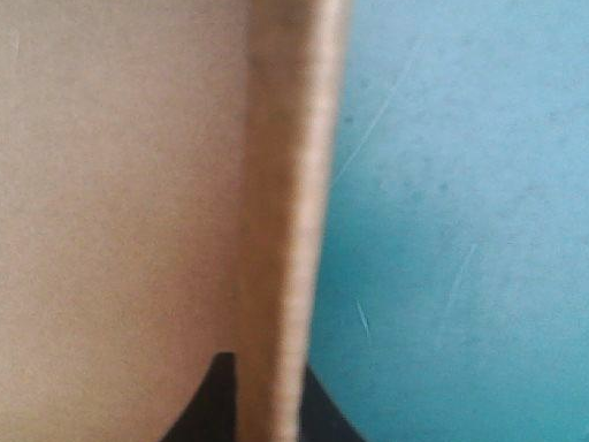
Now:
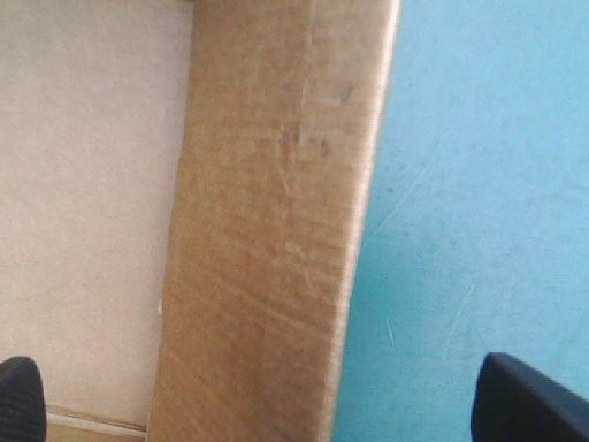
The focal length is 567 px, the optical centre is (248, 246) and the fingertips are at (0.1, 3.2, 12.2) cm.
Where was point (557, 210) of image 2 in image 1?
out of view
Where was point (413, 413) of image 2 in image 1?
[401, 421]
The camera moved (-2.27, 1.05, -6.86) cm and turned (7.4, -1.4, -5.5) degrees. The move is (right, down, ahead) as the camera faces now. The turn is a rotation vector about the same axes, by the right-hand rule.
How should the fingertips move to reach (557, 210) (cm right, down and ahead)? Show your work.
Same point in image 1: out of view, so can't triangulate
Estimated depth ≈ 21.7 cm
Right of the camera = (x - centre x) · depth / focal length = (557 - 248) · 21.7 / 567 = 11.8 cm
Down from the camera = (y - centre y) · depth / focal length = (210 - 246) · 21.7 / 567 = -1.4 cm
From the fingertips = (right, down, depth) - fingertips = (11.8, -1.4, 21.7) - (0.1, 3.2, 12.2) = (11.7, -4.6, 9.5) cm
Between the fingers? no
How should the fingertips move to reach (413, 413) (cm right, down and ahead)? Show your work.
Same point in image 1: (401, 421)
Lens distortion: small
With the camera's turn undone = (401, 421) rotated by (-7.4, 1.4, 5.5) degrees = (402, 522)
Parallax in y = 522 - 413 = 109 px
Pixels from centre = 522 - 246 = 276 px
Depth = (focal length · move down - pixels from centre · move ahead) / parallax = (567 · 1.05 - 276 · (-6.86)) / 109 = (595.35 - (-1893.36)) / 109 = 2488.71 / 109 = 22.8 cm
Right of the camera = (x - centre x) · depth / focal length = (413 - 248) · 22.8 / 567 = 6.6 cm
Down from the camera = (y - centre y) · depth / focal length = (413 - 246) · 22.8 / 567 = 6.7 cm
From the fingertips = (right, down, depth) - fingertips = (6.6, 6.7, 22.8) - (0.1, 3.2, 12.2) = (6.5, 3.5, 10.6) cm
Between the fingers? no
